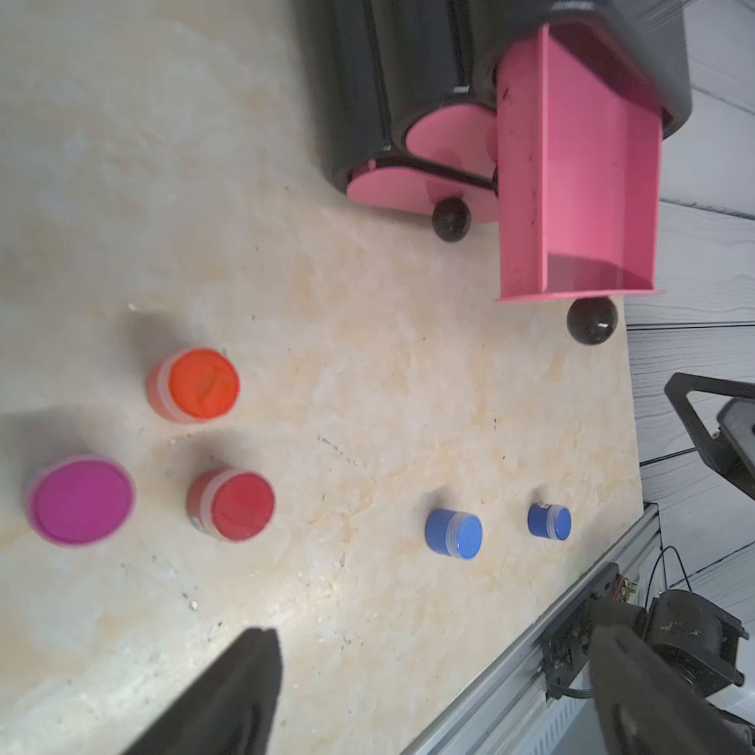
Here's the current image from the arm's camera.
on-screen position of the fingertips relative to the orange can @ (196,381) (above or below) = below
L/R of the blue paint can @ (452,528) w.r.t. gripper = right
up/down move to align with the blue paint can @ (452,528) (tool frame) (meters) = 0.14 down
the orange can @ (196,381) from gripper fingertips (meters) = 0.15
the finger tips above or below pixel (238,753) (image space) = above
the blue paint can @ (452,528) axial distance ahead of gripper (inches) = 7
